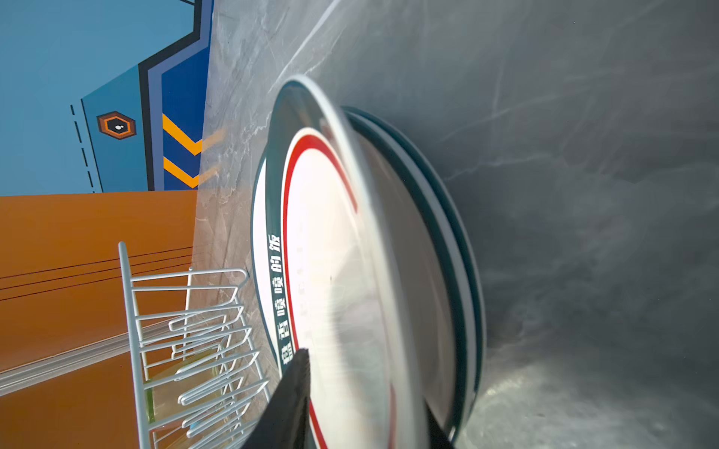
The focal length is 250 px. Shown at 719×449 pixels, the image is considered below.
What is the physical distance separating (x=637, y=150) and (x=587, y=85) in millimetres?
21

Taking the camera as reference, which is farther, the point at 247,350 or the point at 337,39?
the point at 247,350

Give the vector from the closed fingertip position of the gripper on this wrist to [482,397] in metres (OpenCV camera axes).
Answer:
(0.056, 0.021, 0.011)

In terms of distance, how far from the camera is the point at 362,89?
14.0cm

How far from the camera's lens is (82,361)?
731 mm

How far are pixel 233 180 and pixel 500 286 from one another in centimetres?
32.1

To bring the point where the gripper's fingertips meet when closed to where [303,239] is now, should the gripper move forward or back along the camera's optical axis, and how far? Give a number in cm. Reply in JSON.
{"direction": "forward", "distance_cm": 7.2}

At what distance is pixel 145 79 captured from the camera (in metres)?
0.364

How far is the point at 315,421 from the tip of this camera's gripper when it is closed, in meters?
0.088

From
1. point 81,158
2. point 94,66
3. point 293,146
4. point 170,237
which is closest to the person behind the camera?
point 293,146

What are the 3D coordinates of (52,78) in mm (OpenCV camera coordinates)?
(-377, -164, 318)

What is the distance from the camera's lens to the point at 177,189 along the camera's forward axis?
0.523m

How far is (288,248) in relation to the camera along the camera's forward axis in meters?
0.181

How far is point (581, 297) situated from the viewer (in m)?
0.078

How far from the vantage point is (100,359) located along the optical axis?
2.485ft

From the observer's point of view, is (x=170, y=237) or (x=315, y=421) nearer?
(x=315, y=421)

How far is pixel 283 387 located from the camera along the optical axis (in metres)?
0.072

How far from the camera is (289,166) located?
6.01 inches

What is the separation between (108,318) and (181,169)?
541 millimetres

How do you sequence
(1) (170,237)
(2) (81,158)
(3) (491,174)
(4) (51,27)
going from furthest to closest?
(1) (170,237) → (2) (81,158) → (4) (51,27) → (3) (491,174)

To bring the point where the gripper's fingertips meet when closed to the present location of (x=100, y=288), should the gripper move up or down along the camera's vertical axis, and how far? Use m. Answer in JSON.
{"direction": "down", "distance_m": 0.113}

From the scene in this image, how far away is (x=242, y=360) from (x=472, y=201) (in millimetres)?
411

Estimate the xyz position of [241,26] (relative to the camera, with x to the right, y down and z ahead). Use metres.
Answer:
(-0.111, -0.182, 0.257)

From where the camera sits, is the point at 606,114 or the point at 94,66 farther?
the point at 94,66

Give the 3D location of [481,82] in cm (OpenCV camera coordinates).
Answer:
(4.8, -4.7, 9.4)

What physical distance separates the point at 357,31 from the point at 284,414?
16.2cm

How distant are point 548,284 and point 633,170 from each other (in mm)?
38
